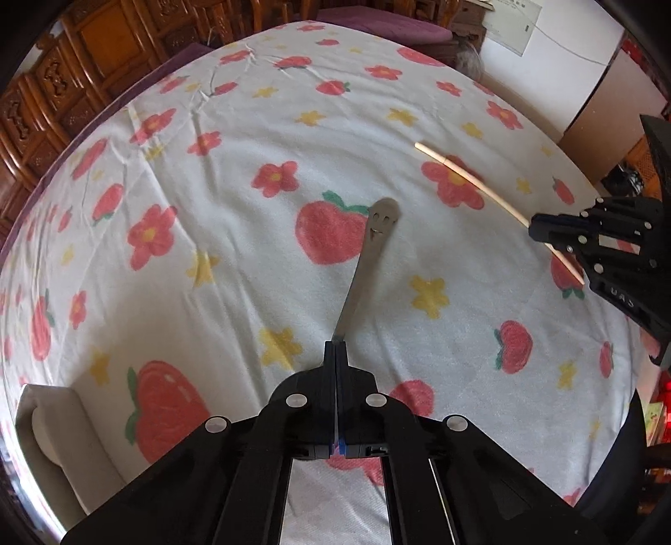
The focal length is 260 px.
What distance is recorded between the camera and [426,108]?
0.662 ft

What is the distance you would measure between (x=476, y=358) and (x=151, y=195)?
10.90 inches

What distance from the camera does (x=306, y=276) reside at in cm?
15.0

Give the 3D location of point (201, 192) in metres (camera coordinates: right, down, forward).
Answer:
(-0.103, -0.072, 0.171)

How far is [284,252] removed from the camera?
0.508 ft

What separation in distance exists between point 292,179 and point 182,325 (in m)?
0.124

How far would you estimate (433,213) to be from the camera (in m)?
0.163

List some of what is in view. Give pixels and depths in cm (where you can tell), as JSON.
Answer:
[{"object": "flowered tablecloth", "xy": [235, 125], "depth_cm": 19.4}, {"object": "chopstick", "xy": [461, 174], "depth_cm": 17.4}, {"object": "metal spoon", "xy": [369, 251], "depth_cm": 15.5}, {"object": "whitish box", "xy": [45, 432]}]

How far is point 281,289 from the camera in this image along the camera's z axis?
0.485 ft

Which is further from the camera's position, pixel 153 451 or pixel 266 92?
pixel 266 92

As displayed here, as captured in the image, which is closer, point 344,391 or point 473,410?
point 344,391

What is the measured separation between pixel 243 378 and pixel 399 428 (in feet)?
0.326

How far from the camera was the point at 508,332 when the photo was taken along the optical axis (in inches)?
5.45

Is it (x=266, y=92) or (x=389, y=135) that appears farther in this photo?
(x=266, y=92)

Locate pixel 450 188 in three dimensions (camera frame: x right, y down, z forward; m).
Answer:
(0.086, -0.072, 0.170)

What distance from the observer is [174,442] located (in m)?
0.118

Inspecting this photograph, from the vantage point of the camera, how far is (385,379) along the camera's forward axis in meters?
0.133

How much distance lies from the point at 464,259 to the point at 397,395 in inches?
3.74
